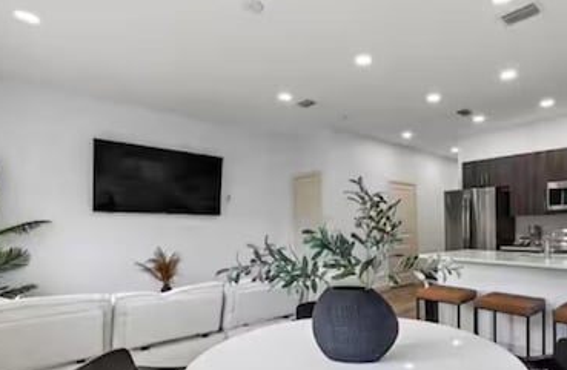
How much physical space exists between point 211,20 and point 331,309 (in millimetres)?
2556

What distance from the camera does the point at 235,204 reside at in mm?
6430

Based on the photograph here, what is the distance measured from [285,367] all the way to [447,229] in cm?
521

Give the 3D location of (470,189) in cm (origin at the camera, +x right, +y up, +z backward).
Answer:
(288, -7, -563)

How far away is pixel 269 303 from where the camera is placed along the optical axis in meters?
3.11

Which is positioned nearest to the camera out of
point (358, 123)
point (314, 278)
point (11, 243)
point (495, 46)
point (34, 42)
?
point (314, 278)

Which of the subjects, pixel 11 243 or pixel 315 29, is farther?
pixel 11 243

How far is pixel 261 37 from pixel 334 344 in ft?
8.89

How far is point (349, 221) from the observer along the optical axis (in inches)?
254

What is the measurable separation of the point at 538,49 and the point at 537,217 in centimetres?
300

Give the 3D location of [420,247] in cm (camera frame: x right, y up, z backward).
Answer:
(275, -126, -741)

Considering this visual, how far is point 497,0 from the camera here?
2573 mm

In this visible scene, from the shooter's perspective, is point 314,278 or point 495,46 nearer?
point 314,278

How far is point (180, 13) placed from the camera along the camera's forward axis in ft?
10.3

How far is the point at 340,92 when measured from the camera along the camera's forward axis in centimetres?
455

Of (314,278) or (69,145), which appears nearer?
(314,278)

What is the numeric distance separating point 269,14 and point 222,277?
3856 millimetres

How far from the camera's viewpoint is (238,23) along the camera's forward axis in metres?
3.22

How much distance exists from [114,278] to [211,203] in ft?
5.22

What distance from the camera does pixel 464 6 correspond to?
2.68 meters

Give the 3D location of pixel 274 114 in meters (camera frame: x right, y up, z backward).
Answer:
(-0.06, 0.92, -5.62)

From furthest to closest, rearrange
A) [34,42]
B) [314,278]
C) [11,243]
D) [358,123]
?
[358,123]
[11,243]
[34,42]
[314,278]

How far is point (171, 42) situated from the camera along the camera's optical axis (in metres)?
3.62
